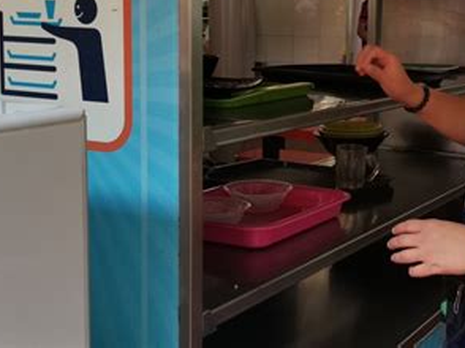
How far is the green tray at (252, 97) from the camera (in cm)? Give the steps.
Edge pixels: (204, 104), (313, 86)
Actual size ~ 25.0 cm
Apparent size = sqrt((313 - 204)**2 + (104 - 86)**2) = 110 px
Focal length ~ 820 px
Depth = focal length * actual size / apparent size = 820 * 25.0 / 110 = 186.4 cm
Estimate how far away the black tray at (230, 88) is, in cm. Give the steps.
Edge pixels: (204, 83), (263, 82)
Actual size ~ 13.5 cm
Apparent size = sqrt((263 - 204)**2 + (83 - 82)**2) = 59 px
Depth = focal length * actual size / apparent size = 820 * 13.5 / 59 = 187.6 cm
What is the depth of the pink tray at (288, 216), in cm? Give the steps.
Edge pixels: (204, 199), (350, 196)
Actual size ~ 37.9 cm
Apparent size = sqrt((350 - 204)**2 + (199 - 196)**2) = 146 px
Depth = focal length * actual size / apparent size = 820 * 37.9 / 146 = 212.9 cm
